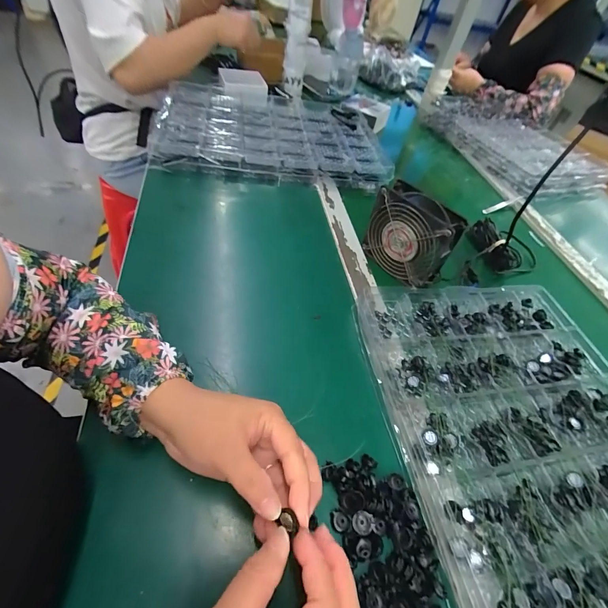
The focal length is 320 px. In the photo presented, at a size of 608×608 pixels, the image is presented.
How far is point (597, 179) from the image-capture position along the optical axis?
802 millimetres

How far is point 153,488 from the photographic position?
0.943 feet

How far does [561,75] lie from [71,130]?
5.081 feet

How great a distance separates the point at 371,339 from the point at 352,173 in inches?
14.34

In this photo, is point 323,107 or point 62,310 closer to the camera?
point 62,310

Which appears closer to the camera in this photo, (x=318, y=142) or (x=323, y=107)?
(x=318, y=142)

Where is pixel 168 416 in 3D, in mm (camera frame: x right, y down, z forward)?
(-97, 81, 228)

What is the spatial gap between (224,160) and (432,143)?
2.505ft

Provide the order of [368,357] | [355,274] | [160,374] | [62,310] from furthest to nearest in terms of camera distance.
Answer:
[355,274] > [368,357] > [62,310] > [160,374]

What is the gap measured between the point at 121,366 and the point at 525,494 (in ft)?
1.211

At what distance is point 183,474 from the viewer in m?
0.295

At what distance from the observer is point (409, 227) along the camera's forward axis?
43.3 centimetres

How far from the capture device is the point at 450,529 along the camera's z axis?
10.76 inches

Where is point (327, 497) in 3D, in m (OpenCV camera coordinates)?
(0.021, 0.170, 0.279)

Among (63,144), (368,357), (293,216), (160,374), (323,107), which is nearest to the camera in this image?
(160,374)

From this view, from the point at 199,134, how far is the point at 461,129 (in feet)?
2.410

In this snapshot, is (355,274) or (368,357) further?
(355,274)

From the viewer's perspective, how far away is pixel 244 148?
0.604 m

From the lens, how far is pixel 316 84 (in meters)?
1.030

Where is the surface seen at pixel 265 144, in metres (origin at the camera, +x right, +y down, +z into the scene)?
(-0.077, -0.315, 0.626)

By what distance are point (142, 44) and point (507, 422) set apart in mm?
955

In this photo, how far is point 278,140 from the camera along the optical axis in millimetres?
641

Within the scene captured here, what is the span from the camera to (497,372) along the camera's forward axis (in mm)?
377
